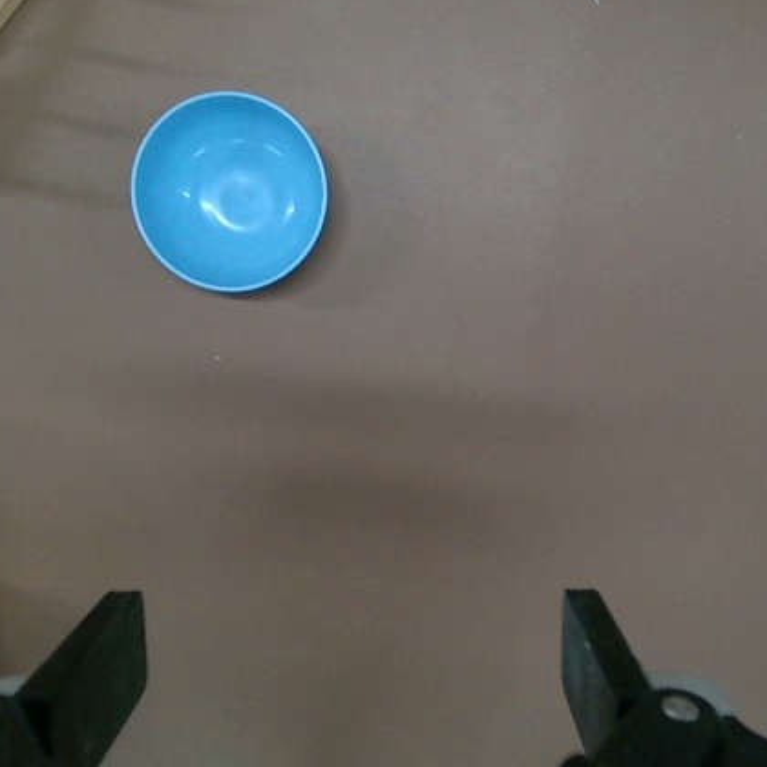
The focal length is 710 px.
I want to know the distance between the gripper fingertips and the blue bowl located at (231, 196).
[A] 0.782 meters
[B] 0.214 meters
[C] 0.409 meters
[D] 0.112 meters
[C]
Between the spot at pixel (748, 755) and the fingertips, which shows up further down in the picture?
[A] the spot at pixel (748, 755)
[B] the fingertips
[A]
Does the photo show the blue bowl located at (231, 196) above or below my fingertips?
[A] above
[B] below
[A]
